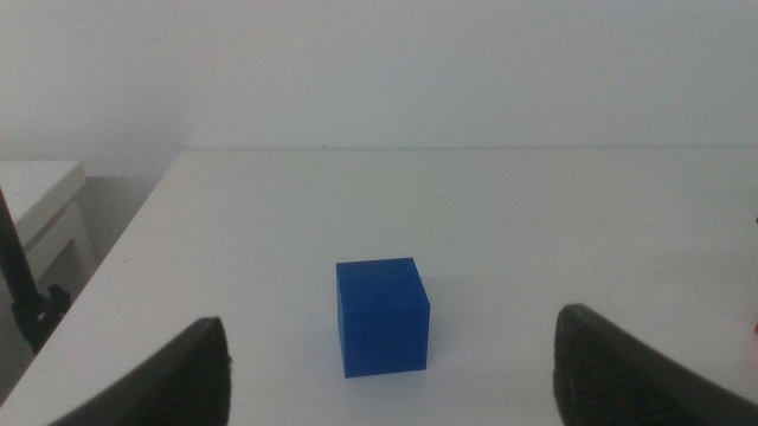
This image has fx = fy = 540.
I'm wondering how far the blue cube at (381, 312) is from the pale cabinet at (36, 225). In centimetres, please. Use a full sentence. The Euclidean distance from the pale cabinet at (36, 225) to the blue cube at (381, 312) measures 39.6 centimetres.
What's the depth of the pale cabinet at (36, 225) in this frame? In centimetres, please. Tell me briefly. The depth of the pale cabinet at (36, 225) is 51.8 centimetres.
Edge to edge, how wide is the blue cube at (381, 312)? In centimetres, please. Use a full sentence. The width across the blue cube at (381, 312) works out to 5.3 centimetres.
